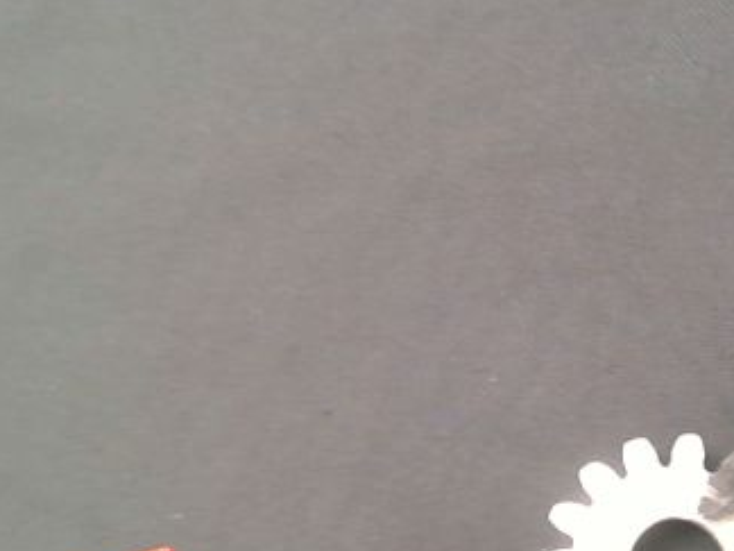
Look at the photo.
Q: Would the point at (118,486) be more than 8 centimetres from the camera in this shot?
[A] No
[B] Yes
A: [B]
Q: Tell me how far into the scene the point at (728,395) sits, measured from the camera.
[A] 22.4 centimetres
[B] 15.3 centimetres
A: [B]
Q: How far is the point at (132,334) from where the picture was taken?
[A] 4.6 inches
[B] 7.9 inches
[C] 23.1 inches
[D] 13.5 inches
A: [B]
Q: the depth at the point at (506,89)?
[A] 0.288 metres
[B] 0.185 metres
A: [B]
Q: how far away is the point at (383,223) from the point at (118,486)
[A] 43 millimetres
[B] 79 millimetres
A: [B]
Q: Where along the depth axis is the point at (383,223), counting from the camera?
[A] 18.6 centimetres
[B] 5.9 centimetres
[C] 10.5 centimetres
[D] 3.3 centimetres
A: [A]
